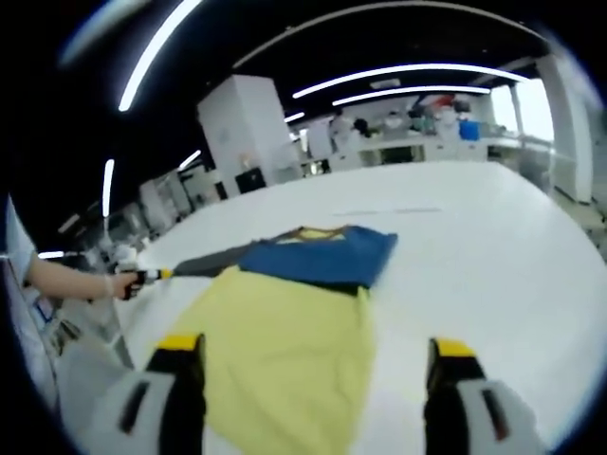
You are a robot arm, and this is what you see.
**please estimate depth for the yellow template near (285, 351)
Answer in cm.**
Close to 21.3cm.

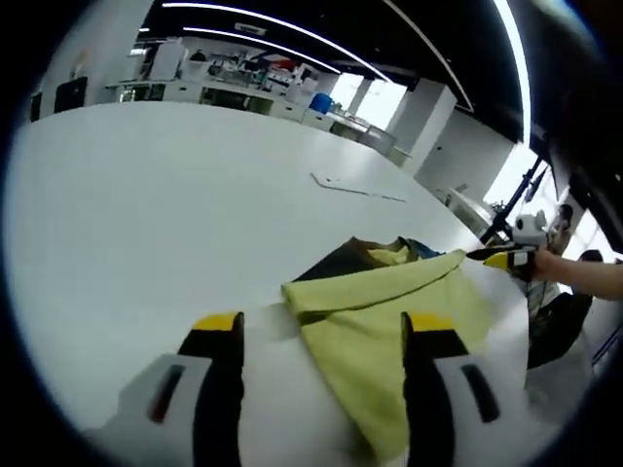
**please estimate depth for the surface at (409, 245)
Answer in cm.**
Close to 32.1cm.

